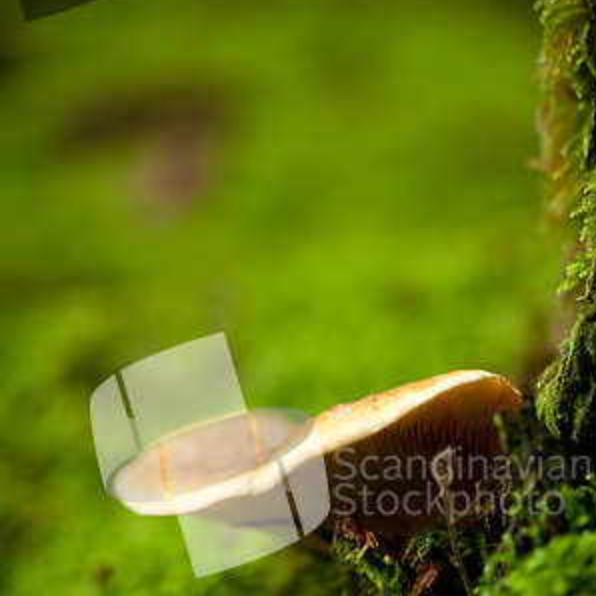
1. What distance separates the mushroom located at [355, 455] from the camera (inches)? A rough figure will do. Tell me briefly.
The mushroom located at [355, 455] is at a depth of 8 in.
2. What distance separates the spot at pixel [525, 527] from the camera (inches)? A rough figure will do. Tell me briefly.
The spot at pixel [525, 527] is at a depth of 7 in.
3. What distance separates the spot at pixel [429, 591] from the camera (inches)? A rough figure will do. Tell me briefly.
The spot at pixel [429, 591] is at a depth of 8 in.
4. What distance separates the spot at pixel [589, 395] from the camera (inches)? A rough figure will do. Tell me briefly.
The spot at pixel [589, 395] is at a depth of 7 in.
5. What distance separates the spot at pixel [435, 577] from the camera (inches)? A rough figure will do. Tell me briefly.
The spot at pixel [435, 577] is at a depth of 8 in.
